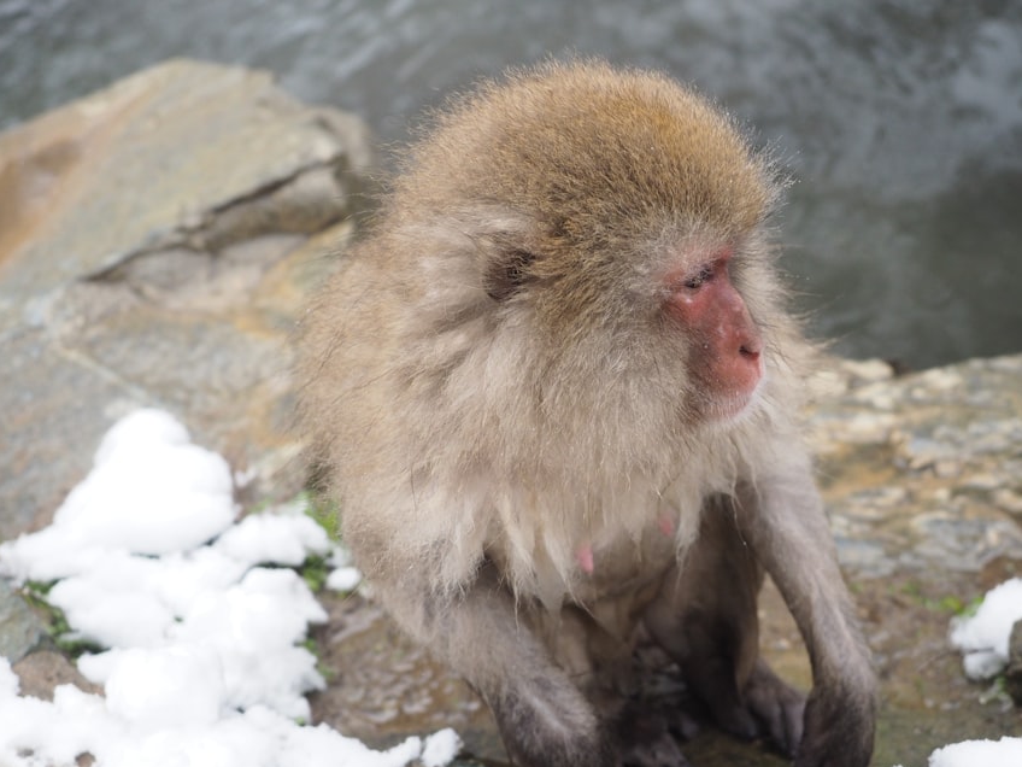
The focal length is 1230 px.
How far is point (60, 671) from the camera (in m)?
2.941
